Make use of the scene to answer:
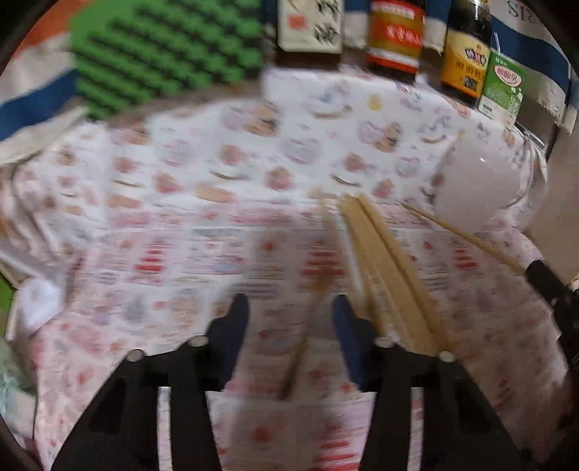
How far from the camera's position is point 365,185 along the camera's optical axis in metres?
0.258

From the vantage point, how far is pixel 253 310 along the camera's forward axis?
0.175 meters

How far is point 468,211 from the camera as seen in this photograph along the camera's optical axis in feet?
0.644

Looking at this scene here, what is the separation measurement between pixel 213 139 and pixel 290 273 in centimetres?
15.0

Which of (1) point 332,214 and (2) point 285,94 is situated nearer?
(2) point 285,94

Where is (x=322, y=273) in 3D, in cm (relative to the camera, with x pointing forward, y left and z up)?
(20.0, -3.1, -2.9)

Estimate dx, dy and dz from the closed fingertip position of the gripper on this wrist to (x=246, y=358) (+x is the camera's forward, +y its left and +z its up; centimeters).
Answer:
(1.7, 3.1, -5.2)

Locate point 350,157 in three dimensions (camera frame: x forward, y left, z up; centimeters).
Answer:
(22.6, -6.9, 9.3)

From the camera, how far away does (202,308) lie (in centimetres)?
17.3

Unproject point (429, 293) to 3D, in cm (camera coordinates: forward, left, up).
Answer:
(18.4, -13.9, -5.1)

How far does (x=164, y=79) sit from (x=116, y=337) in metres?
0.226

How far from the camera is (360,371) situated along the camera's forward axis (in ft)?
0.229

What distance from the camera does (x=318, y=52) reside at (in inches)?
6.09

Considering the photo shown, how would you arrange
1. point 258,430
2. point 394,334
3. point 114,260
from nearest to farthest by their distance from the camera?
point 258,430 < point 394,334 < point 114,260

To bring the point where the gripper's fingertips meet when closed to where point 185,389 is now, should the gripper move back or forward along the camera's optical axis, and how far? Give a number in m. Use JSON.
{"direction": "back", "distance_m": 0.079}

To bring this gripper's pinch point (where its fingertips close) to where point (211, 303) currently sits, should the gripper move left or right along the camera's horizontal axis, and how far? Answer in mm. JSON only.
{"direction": "left", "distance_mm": 65}

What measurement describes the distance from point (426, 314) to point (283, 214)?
179 mm

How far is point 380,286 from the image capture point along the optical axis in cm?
18.9

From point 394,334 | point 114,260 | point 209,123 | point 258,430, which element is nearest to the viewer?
point 258,430

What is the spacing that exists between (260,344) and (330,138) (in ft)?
0.660

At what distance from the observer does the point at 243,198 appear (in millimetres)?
258

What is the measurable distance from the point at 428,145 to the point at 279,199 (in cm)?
19.9

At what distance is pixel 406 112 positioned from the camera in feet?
0.591

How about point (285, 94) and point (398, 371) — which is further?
point (285, 94)

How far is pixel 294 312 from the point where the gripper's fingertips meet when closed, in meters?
0.050

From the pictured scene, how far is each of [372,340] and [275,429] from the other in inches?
4.03
